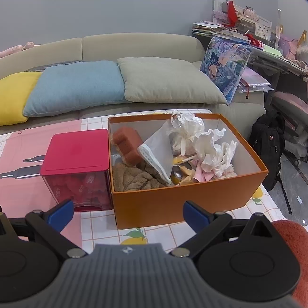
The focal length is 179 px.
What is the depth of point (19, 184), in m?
0.405
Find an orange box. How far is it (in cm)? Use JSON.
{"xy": [179, 202], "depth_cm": 27.7}
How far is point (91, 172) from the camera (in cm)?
27.6
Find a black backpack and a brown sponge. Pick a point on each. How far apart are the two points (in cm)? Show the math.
Black backpack: pixel (271, 146), depth ≈ 70.8 cm
Brown sponge: pixel (129, 144), depth ≈ 32.2 cm
Offset in the image plane ≈ 74.4 cm
Depth offset = 70.8 - 32.2 = 38.6 cm
Distance = √(offset in the image plane² + depth offset²) = √(74.4² + 38.6²) = 83.8 cm
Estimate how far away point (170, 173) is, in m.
0.338
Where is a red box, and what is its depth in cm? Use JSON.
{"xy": [77, 152], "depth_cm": 30.9}
